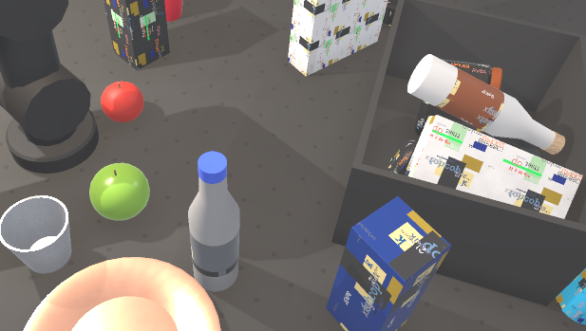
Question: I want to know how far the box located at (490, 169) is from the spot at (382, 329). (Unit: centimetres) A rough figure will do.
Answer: 24 cm

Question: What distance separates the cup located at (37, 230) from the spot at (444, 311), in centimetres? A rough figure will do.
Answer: 56 cm

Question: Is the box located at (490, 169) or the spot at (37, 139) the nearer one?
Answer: The box located at (490, 169)

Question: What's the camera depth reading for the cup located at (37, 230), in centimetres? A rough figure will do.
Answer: 72 cm

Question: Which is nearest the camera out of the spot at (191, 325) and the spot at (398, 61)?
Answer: The spot at (191, 325)

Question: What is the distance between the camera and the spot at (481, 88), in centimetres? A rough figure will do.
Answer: 73 cm

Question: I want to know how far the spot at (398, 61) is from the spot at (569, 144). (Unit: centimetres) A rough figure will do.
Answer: 33 cm

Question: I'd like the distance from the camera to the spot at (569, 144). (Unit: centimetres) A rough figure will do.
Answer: 79 cm

